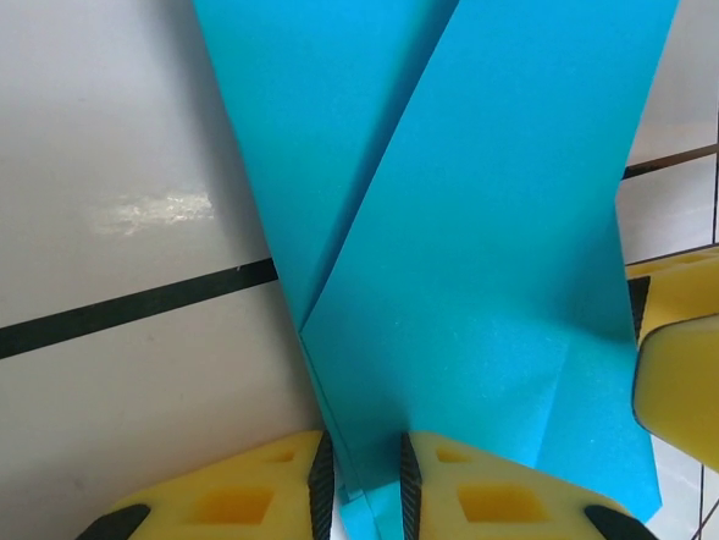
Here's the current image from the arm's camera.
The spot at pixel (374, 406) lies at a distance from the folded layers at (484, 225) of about 43 millimetres.
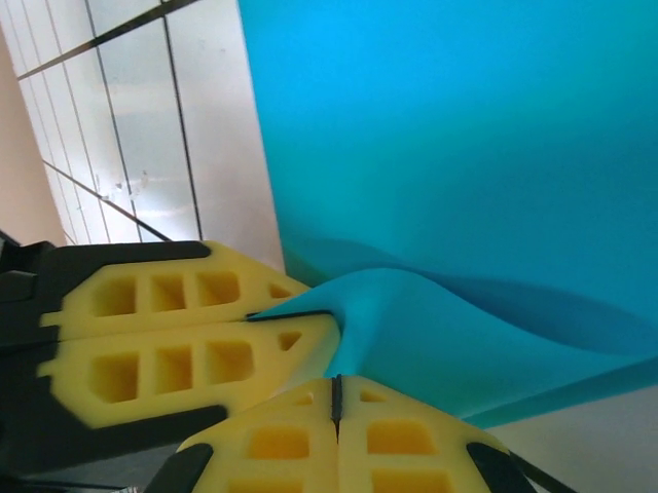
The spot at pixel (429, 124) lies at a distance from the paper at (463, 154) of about 9 millimetres.
